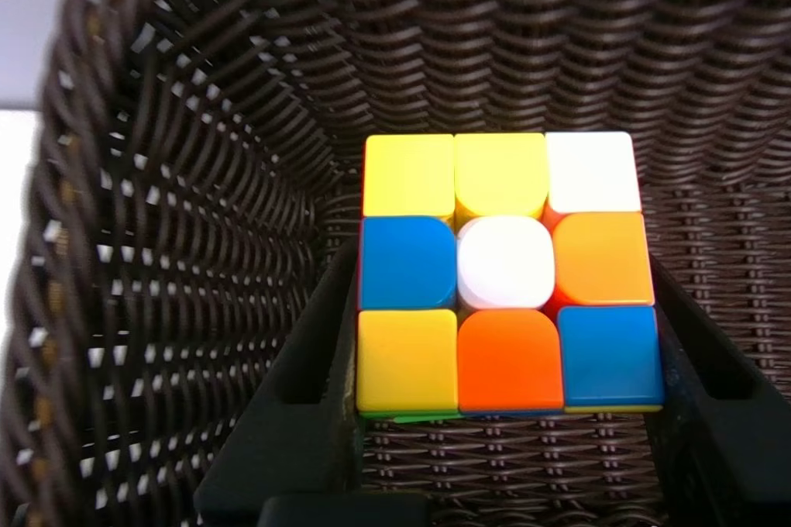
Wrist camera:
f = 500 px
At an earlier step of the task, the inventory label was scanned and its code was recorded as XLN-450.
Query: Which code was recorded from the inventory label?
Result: The recorded inventory label code was XLN-450.
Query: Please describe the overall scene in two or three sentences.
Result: A multicoloured puzzle cube is positioned between the dark fingers of a gripper. Behind and around it is a dark brown woven basket, whose side wall lets light through small gaps on the left.
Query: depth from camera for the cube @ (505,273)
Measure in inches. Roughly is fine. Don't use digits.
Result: Four inches
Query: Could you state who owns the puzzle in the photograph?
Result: The photograph does not show who owns the puzzle, so I cannot tell.
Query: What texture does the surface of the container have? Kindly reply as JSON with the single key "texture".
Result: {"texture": "woven"}
